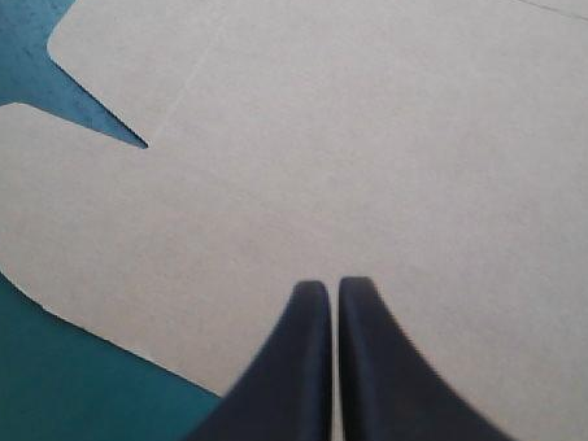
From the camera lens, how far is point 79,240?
1.198ft

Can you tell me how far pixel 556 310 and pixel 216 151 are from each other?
0.675ft

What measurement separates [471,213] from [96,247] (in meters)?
0.208

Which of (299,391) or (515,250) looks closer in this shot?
(299,391)

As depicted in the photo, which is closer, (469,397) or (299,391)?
(299,391)

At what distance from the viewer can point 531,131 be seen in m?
0.367

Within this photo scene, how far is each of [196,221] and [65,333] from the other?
0.087m

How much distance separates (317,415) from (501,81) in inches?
13.46

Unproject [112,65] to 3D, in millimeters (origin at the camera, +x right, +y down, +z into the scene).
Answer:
(-113, -97, 402)

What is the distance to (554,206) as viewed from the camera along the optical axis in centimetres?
35.1

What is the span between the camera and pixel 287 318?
102 millimetres

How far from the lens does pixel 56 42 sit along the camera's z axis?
1.349 ft

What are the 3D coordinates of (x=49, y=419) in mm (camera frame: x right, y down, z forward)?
(-119, 96, 335)

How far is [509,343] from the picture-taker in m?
0.330

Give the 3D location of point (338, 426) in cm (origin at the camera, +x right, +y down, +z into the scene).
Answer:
(0.8, 3.4, 11.2)

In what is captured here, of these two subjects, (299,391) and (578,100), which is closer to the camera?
(299,391)

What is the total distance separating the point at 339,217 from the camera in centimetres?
35.8

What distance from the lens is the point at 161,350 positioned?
1.119 ft

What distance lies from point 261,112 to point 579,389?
22.7cm

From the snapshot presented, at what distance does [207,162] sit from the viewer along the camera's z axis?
14.75 inches

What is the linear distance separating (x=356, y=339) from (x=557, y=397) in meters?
0.265
